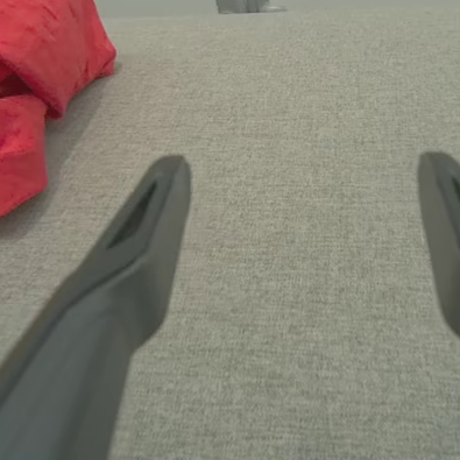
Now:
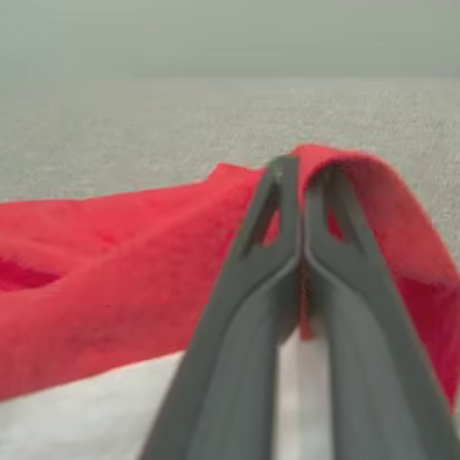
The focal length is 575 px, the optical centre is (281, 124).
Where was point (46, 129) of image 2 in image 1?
out of view
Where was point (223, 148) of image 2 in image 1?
out of view
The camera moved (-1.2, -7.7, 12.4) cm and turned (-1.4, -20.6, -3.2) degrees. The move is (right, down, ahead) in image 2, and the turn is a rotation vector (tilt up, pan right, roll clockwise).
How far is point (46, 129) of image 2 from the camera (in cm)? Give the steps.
Match in image 1: out of view, so can't triangulate
Depth ~ 40.1 cm
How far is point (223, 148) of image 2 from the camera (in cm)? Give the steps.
Match in image 1: out of view, so can't triangulate
Depth ~ 31.7 cm
